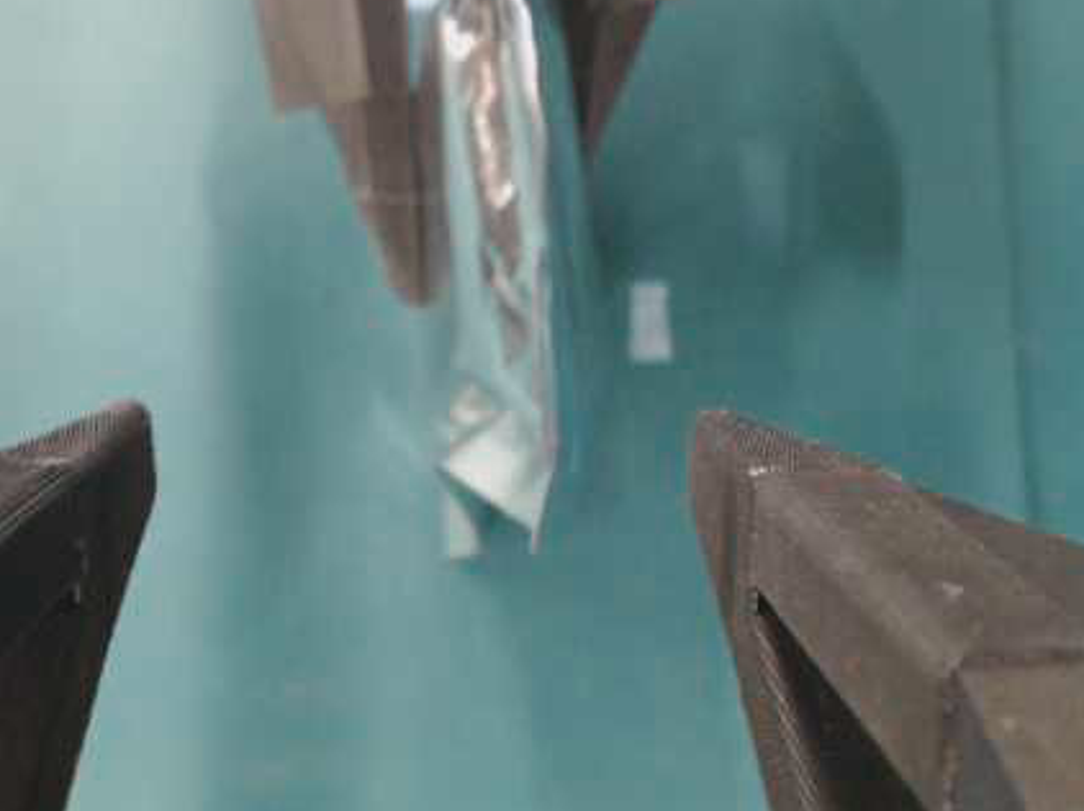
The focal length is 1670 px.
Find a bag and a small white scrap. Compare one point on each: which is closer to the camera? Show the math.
Bag: at (497, 216), depth: about 22.0 cm
Small white scrap: at (648, 324), depth: about 39.1 cm
Depths: 22.0 < 39.1
Closer: bag
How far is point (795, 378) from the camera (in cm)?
39.1
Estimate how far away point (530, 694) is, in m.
0.375
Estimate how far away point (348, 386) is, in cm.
38.4
